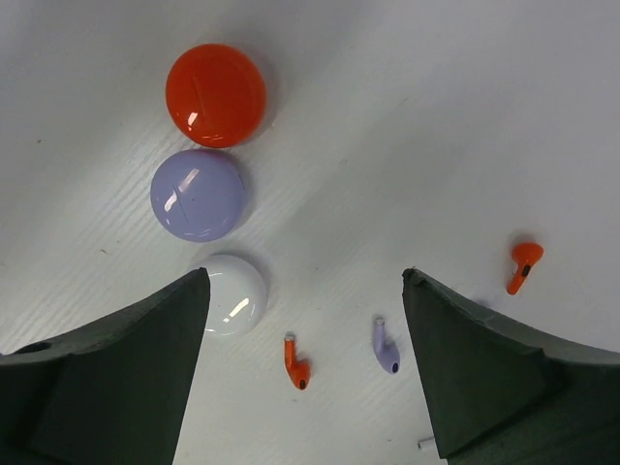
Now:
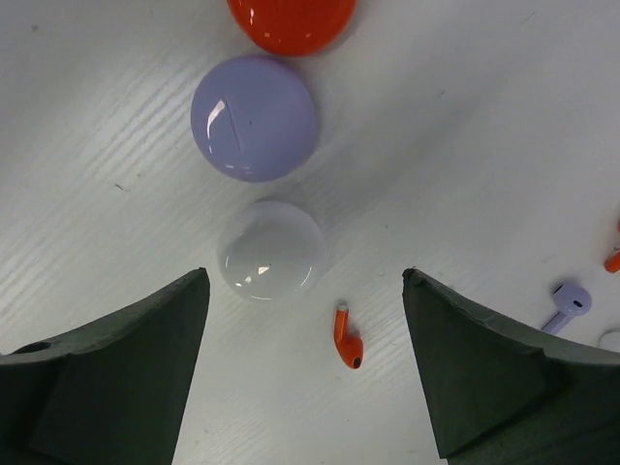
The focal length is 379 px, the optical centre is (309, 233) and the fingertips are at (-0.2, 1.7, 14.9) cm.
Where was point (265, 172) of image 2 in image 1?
[212, 234]
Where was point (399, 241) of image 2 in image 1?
[328, 280]
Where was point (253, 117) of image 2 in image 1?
[196, 195]
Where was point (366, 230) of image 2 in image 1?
[300, 272]
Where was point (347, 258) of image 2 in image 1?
[286, 296]
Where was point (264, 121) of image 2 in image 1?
[205, 197]
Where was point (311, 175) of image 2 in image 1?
[250, 233]
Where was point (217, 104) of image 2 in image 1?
[168, 187]
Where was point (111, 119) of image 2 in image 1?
[95, 200]
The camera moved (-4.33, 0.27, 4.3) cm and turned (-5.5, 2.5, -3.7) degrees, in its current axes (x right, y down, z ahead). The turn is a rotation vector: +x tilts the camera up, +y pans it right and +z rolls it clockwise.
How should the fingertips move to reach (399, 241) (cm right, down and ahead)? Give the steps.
Match in image 1: (328, 280)
Lens distortion: small
Corrected for the turn = (328, 280) rotated by (5.5, -2.5, 3.7) degrees = (309, 244)
Parallax in x = 309 - 399 = -90 px
Pixels from centre = 309 - 309 = 0 px
Depth = (focal length × move right - pixels from centre × move ahead) / parallax = (379 × (-4.33) - 0 × 4.3) / (-90) = (-1641.07 - 0) / (-90) = -1641.07 / (-90) = 18.2 cm
Right of the camera = (x - centre x) × depth / focal length = (399 - 309) × 18.2 / 379 = 4.3 cm
Down from the camera = (y - centre y) × depth / focal length = (241 - 233) × 18.2 / 379 = 0.4 cm
Offset = (right, down, depth) - fingertips = (4.3, 0.4, 18.2) - (-0.2, 1.7, 14.9) = (4.5, -1.3, 3.3) cm
Between the fingers? no
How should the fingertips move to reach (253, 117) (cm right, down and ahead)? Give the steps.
Match in image 1: (196, 195)
Lens distortion: small
Corrected for the turn = (196, 195) rotated by (5.5, -2.5, 3.7) degrees = (180, 149)
Parallax in x = 180 - 253 = -73 px
Pixels from centre = 180 - 309 = -129 px
Depth = (focal length × move right - pixels from centre × move ahead) / parallax = (379 × (-4.33) - (-129) × 4.3) / (-73) = (-1641.07 - (-554.7)) / (-73) = -1086.37 / (-73) = 14.9 cm
Right of the camera = (x - centre x) × depth / focal length = (253 - 309) × 14.9 / 379 = -2.2 cm
Down from the camera = (y - centre y) × depth / focal length = (117 - 233) × 14.9 / 379 = -4.6 cm
Offset = (right, down, depth) - fingertips = (-2.2, -4.6, 14.9) - (-0.2, 1.7, 14.9) = (-2.0, -6.3, 0.0) cm
Between the fingers? no
